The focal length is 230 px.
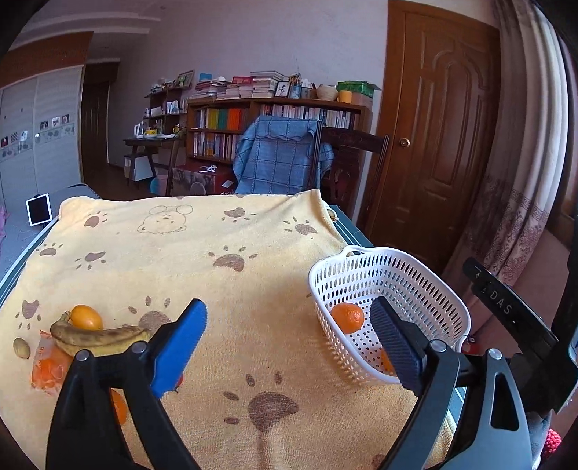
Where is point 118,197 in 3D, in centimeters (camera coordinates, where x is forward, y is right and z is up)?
(222.7, -214.6, 48.4)

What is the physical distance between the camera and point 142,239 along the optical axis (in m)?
0.33

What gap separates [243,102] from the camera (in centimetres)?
148.2

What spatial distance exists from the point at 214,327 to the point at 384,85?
1597 millimetres

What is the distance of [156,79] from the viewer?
85.74 inches

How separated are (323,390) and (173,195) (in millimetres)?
1993

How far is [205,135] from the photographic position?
1.83m

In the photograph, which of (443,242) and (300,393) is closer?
(300,393)

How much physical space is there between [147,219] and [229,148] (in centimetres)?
156.0

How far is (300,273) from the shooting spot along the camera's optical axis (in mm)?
323

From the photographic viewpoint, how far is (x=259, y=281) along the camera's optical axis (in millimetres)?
297

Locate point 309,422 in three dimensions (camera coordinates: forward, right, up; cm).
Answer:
(14.8, 1.8, -16.5)

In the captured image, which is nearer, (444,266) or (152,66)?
(444,266)

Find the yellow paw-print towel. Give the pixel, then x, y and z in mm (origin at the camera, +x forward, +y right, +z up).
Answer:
(216,234), at (378, -125, 1)

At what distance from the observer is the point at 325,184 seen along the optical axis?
129.1 cm

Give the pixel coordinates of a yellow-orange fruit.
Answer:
[86, 317]

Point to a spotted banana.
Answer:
(99, 338)

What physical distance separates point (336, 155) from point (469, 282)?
1.05 metres

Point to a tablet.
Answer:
[38,213]

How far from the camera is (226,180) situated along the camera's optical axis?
1547mm

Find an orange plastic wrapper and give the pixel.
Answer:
(48, 369)

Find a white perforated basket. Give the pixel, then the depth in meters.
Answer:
[418,289], 0.254 meters

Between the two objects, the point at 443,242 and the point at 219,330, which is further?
the point at 443,242
